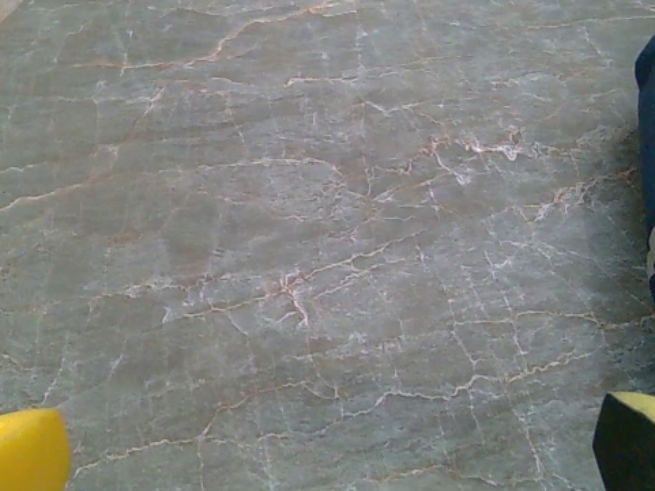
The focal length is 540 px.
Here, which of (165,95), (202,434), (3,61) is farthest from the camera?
(3,61)

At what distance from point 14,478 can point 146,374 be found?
96 millimetres

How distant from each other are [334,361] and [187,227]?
8.1cm

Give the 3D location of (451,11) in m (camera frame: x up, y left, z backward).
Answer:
(0.129, -0.068, -0.289)

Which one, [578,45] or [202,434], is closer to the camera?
[202,434]

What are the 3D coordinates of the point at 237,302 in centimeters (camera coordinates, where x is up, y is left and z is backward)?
(-2.0, 3.2, -18.9)

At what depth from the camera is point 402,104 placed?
24.6 centimetres

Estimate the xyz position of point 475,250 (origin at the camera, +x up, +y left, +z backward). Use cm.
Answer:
(-0.2, -5.4, -19.5)

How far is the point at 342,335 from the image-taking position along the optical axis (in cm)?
17.9

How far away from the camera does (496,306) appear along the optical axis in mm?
181

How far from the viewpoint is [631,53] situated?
0.257 metres

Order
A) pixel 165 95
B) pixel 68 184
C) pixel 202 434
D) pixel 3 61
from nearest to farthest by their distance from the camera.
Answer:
pixel 202 434 < pixel 68 184 < pixel 165 95 < pixel 3 61

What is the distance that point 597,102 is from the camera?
0.238m

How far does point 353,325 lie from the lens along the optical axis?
7.12 inches

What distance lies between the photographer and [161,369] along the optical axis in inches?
6.92

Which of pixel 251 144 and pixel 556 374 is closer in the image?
pixel 556 374

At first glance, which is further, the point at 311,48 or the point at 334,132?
the point at 311,48

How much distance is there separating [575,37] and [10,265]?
0.920 feet

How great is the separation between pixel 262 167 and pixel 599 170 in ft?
0.453

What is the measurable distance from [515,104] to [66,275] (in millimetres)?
203

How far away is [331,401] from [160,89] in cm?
18.3

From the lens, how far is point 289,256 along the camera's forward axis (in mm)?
199

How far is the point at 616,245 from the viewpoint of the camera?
0.633ft
